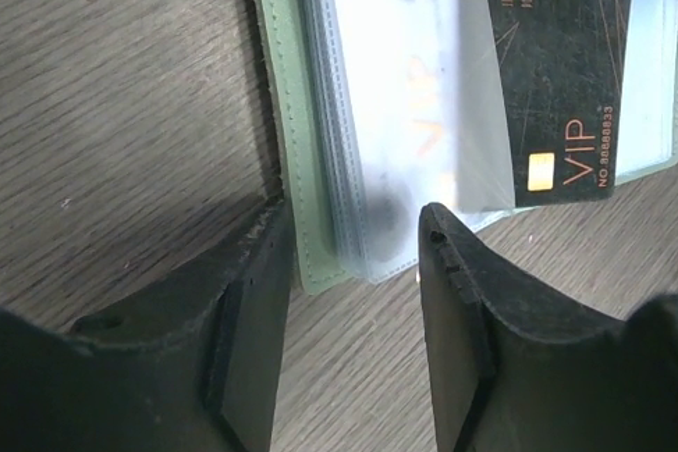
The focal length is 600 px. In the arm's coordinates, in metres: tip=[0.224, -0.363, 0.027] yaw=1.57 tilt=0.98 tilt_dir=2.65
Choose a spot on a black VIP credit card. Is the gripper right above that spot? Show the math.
Black VIP credit card: pixel (550, 88)
Spot straight below the gripper: (351, 211)
Error right in the image ≈ 0.060 m
Error up in the image ≈ 0.031 m
Image right, in the arm's axes = (cos(yaw), sin(yaw)) = (cos(1.57), sin(1.57)) = (0.001, 1.000)
Image up, in the arm's axes = (-sin(yaw), cos(yaw)) = (-1.000, 0.001)
Move = error right * image right + error up * image up = 0.060 * (0.001, 1.000) + 0.031 * (-1.000, 0.001) = (-0.031, 0.060) m
Goal = tip + move = (0.224, -0.363) + (-0.031, 0.060) = (0.193, -0.303) m
Length of the move = sqrt((-0.031)^2 + 0.060^2) = 0.068 m
Lined up (within 0.02 m)? 0.068 >= 0.02, so no
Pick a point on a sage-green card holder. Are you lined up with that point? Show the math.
Sage-green card holder: pixel (272, 39)
Spot straight below the gripper: (351, 211)
Error right in the image ≈ -0.018 m
Error up in the image ≈ 0.042 m
Image right, in the arm's axes = (cos(yaw), sin(yaw)) = (cos(1.57), sin(1.57)) = (0.001, 1.000)
Image up, in the arm's axes = (-sin(yaw), cos(yaw)) = (-1.000, 0.001)
Move = error right * image right + error up * image up = -0.018 * (0.001, 1.000) + 0.042 * (-1.000, 0.001) = (-0.042, -0.018) m
Goal = tip + move = (0.224, -0.363) + (-0.042, -0.018) = (0.182, -0.381) m
Length of the move = sqrt((-0.042)^2 + (-0.018)^2) = 0.046 m
Lined up (within 0.02 m)? 0.046 >= 0.02, so no
